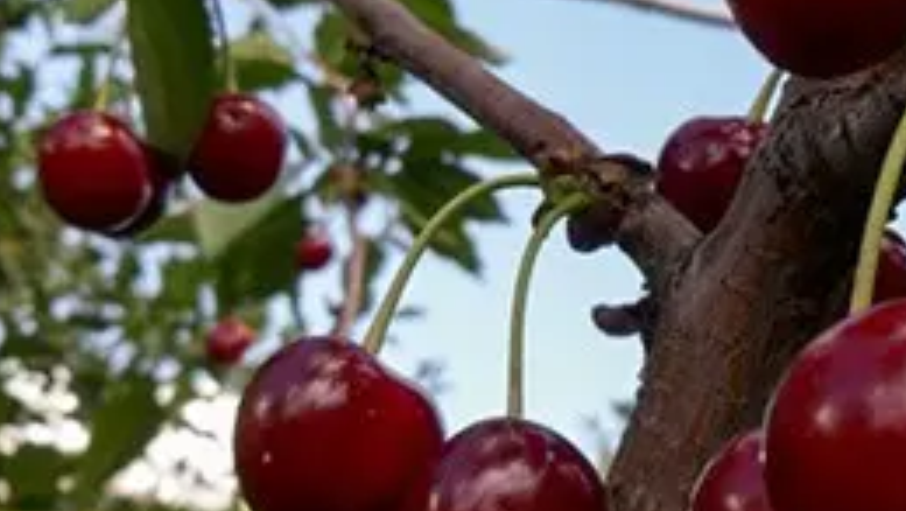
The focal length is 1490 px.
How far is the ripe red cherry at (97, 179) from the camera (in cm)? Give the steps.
Edge pixels: (97, 109), (97, 234)
True size ≈ 2.5 cm
Apparent size = 234 − 109 = 125 px
Depth = focal length × true size ÷ apparent size = 1490 × 2.5 ÷ 125 = 29.8 cm
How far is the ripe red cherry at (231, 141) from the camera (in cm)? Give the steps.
Edge pixels: (237, 93), (237, 203)
True size ≈ 2.3 cm
Apparent size = 203 − 93 = 110 px
Depth = focal length × true size ÷ apparent size = 1490 × 2.3 ÷ 110 = 31.2 cm
